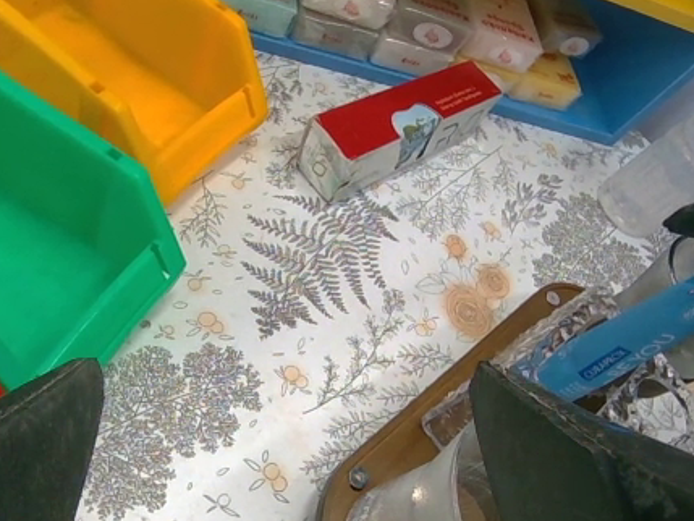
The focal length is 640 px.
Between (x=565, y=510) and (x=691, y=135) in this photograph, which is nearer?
(x=565, y=510)

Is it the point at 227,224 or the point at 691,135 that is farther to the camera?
the point at 691,135

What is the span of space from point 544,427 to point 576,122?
584mm

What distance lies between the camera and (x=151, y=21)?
422 mm

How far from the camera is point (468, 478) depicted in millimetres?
233

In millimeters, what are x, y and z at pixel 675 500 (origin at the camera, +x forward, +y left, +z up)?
(74, -37, -27)

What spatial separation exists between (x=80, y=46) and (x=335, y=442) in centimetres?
31.7

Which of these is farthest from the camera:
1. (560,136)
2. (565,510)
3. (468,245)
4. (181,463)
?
(560,136)

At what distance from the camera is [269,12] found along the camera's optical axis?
491mm

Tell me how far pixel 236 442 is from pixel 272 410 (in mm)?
30

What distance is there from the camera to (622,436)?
99mm

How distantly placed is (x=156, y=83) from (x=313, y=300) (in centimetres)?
19.0

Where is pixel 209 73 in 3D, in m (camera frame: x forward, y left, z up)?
(0.427, 0.093, 0.125)

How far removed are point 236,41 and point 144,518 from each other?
286 millimetres

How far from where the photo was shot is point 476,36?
21.30 inches

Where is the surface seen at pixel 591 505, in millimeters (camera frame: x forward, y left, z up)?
(92, -35, -35)

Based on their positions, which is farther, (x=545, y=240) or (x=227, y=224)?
(x=545, y=240)

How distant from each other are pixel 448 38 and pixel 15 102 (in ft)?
1.156

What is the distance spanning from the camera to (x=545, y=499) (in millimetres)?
108

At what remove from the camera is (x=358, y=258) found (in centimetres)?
44.6

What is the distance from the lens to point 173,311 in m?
0.363

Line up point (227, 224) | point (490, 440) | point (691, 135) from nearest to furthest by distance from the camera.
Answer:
1. point (490, 440)
2. point (227, 224)
3. point (691, 135)

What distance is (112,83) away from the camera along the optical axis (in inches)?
16.84
